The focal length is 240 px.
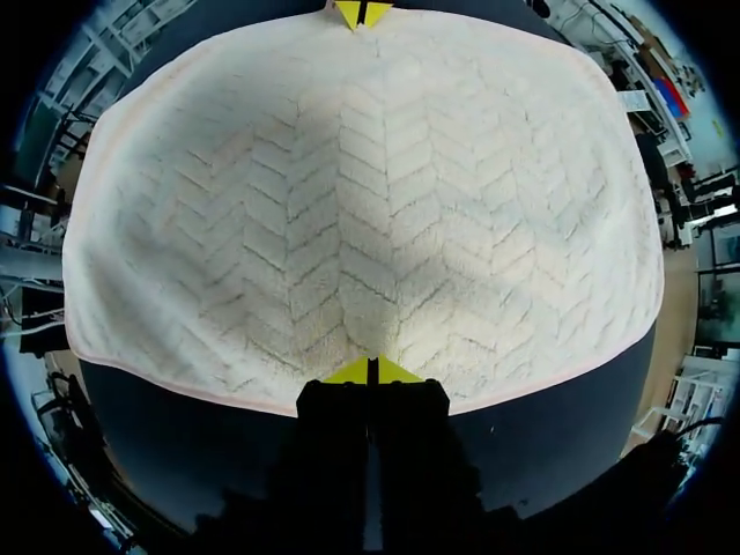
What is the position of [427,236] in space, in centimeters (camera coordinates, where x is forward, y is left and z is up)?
(11.5, -2.5, 1.9)

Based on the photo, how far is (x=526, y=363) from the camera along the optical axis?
0.369 ft

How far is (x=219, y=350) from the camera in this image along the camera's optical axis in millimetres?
108

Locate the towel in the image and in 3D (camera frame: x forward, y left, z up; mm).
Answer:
(370, 208), at (117, 3, 33)

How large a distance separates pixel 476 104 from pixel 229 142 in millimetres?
167

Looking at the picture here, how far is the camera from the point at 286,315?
0.363 feet

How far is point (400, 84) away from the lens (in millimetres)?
126

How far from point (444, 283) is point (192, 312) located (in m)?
0.14

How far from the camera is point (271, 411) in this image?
0.11 meters

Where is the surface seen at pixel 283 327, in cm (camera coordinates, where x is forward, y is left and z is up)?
(11.0, 4.4, -2.5)

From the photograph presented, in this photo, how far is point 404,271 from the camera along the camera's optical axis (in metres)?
0.11

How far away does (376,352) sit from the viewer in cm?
11.0

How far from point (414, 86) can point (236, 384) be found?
21.3 cm

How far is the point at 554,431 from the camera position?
11.3 centimetres

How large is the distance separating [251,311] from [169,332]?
6.7 cm
